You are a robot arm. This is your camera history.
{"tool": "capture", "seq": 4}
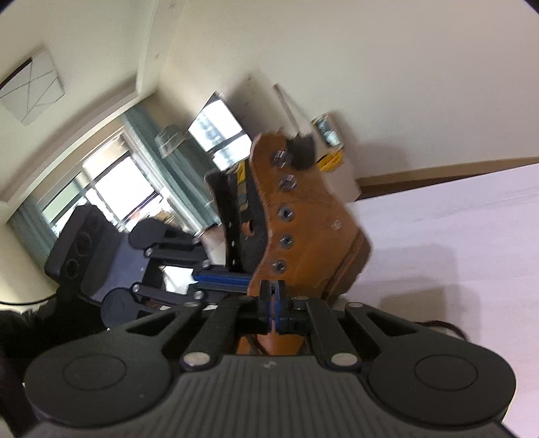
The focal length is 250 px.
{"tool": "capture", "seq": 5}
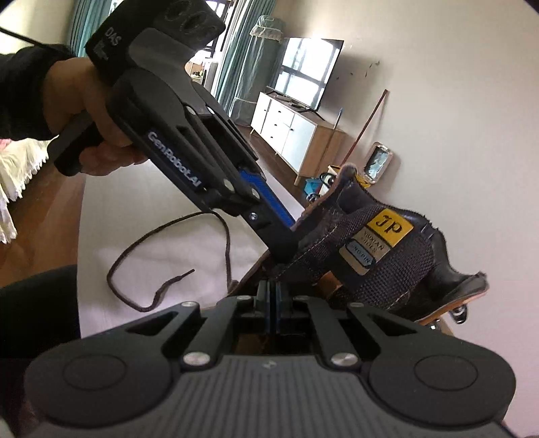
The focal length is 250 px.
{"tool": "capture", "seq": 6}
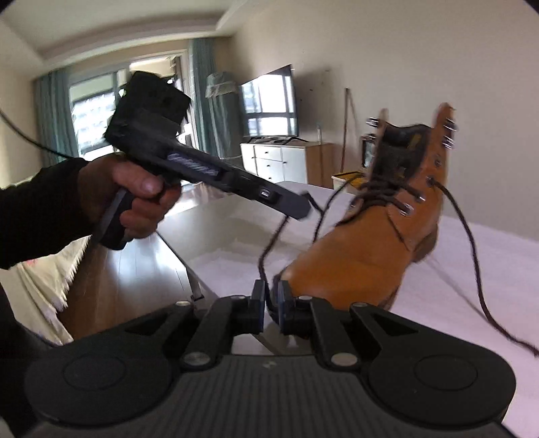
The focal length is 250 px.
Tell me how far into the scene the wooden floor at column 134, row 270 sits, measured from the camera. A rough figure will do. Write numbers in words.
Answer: one hundred sixty-one centimetres
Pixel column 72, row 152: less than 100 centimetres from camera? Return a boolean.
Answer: false
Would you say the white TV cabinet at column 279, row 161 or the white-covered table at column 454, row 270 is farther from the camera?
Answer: the white TV cabinet
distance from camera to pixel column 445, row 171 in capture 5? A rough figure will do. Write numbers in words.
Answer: one hundred seventeen centimetres
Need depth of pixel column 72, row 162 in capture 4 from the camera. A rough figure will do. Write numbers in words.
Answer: two hundred eighty-four centimetres
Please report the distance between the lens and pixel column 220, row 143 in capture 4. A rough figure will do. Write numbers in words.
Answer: two hundred sixty-seven centimetres
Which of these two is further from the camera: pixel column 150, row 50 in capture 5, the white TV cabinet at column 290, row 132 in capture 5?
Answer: the white TV cabinet at column 290, row 132 in capture 5
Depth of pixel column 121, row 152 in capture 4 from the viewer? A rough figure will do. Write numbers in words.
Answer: three hundred eighty-eight centimetres
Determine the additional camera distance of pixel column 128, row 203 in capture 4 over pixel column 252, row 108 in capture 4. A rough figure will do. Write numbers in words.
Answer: one hundred ninety-five centimetres
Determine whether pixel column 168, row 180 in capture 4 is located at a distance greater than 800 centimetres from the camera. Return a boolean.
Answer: false
